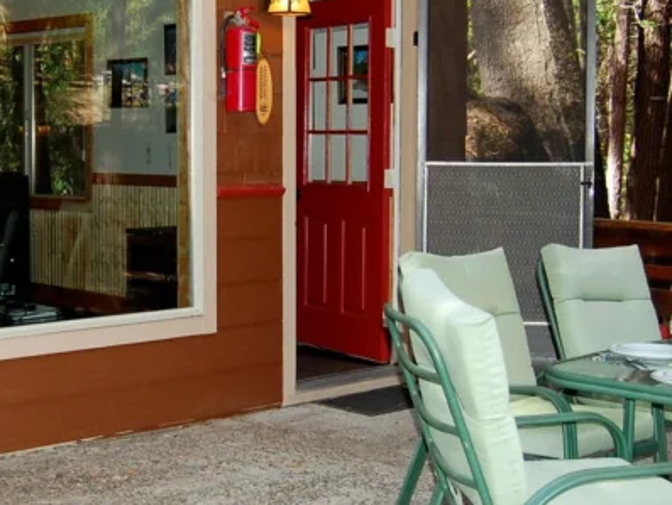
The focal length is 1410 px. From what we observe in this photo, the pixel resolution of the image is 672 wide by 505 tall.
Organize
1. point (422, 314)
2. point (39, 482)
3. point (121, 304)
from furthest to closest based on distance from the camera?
point (121, 304), point (39, 482), point (422, 314)

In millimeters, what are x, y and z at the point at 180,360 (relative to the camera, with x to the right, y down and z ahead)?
(-714, 494, 6454)

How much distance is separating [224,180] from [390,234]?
1354 mm

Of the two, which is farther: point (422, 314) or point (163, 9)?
point (163, 9)

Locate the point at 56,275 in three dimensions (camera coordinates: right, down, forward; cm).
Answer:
(-119, 10, 596)

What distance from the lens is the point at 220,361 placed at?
666cm

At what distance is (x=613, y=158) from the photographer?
551 inches

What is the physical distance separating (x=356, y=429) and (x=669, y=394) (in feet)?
9.28

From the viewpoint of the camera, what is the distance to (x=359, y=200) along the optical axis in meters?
7.86

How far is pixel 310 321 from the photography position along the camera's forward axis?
8284 mm

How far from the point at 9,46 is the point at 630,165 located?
866cm

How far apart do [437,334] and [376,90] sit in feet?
14.4

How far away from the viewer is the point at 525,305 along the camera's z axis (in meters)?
7.23

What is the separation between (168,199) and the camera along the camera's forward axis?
6469 millimetres

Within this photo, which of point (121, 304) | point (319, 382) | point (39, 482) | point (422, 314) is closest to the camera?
point (422, 314)

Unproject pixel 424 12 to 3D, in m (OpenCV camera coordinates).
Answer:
(0.45, -1.23, 7.28)

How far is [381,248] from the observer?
7737 mm

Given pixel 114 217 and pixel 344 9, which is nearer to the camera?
pixel 114 217

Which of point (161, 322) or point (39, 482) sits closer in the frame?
point (39, 482)

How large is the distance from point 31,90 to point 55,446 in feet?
4.94

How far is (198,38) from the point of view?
21.2 feet

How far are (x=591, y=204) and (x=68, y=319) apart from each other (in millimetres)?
2764

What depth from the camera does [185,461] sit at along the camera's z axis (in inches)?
226
